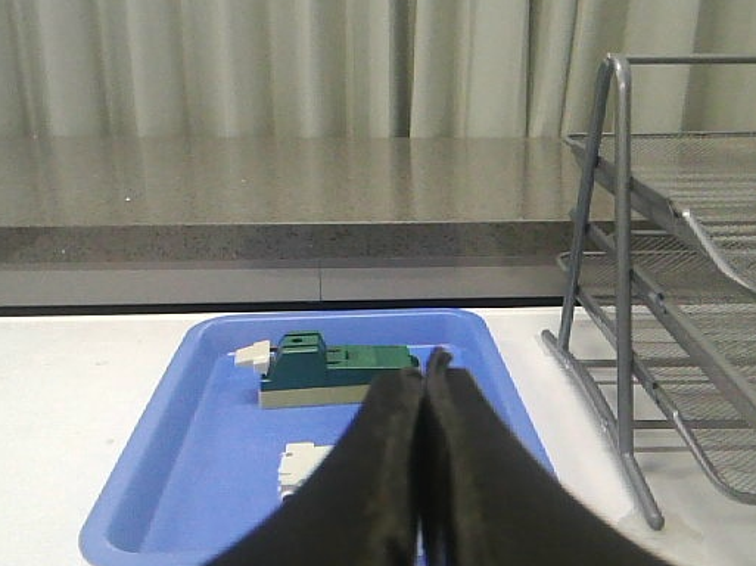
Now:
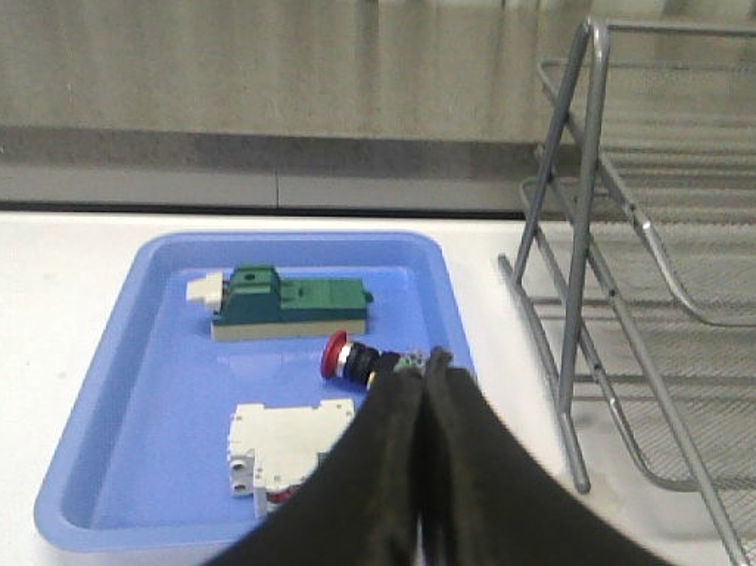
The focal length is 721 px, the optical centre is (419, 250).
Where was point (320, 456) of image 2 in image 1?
hidden
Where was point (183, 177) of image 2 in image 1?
[231, 272]
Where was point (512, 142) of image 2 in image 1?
[546, 222]
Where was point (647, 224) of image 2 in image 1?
[688, 213]
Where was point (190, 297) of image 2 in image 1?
[239, 361]
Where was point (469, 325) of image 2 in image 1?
[518, 388]
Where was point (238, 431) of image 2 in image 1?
[288, 465]
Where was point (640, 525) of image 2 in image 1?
[724, 559]
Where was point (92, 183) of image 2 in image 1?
[144, 282]
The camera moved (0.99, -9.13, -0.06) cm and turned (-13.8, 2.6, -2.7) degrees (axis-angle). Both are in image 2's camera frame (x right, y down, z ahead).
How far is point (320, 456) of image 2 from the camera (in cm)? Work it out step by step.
Match in image 1: hidden, so can't triangulate
Estimated depth ~ 42.8 cm
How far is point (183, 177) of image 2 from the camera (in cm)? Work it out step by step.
Match in image 1: (231, 272)
Lens distortion: small
Corrected for the turn = (231, 272) rotated by (13.8, -2.6, 2.7) degrees = (194, 85)
Parallax in y = 85 - 177 = -92 px
Pixels from centre = 85 - 250 = -165 px
Depth = (focal length * move down - pixels from centre * move ahead) / parallax = (721 * (-9.13) - (-165) * (-0.06)) / (-92) = (-6582.73 - 9.9) / (-92) = -6592.63 / (-92) = 71.7 cm
